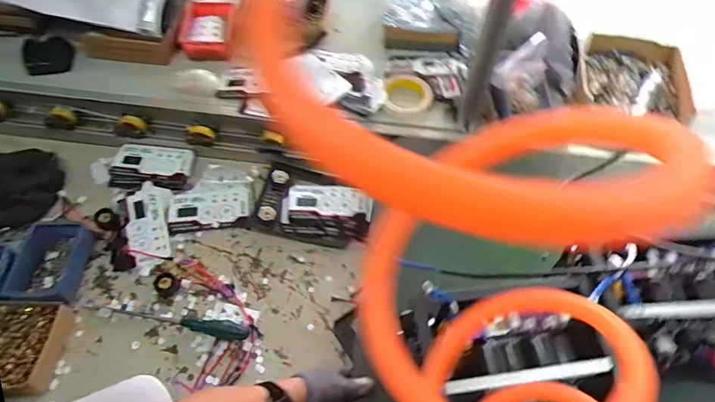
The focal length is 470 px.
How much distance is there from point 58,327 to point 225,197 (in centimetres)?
33.2

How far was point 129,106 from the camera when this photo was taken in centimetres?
91.3

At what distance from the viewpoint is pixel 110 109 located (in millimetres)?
896

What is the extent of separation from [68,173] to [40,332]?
292 mm

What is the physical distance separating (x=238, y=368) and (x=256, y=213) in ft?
0.900

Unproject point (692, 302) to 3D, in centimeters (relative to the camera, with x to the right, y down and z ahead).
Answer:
(42.1, 12.8, 56.9)

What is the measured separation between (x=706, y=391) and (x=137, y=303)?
0.897 metres

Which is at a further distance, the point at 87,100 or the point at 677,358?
the point at 87,100

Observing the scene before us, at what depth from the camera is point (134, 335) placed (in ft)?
2.535

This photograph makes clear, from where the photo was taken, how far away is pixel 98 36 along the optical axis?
95.0cm

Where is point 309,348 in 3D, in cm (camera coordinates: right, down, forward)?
(-7.9, 24.6, 77.4)

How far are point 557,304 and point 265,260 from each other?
2.348 feet

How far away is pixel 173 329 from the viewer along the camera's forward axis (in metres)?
0.781

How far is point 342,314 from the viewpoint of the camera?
791 mm

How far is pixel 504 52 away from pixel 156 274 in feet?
2.462

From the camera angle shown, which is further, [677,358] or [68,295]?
[68,295]

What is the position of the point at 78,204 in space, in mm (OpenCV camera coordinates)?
(-510, 6, 869)

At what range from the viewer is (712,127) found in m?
0.894

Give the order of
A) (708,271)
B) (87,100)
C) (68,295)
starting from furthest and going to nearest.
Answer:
(87,100), (68,295), (708,271)

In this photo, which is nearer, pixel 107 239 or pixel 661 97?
pixel 107 239

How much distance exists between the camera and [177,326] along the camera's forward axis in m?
0.783

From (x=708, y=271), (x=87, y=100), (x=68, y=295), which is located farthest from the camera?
(x=87, y=100)

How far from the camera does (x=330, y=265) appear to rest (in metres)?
0.850
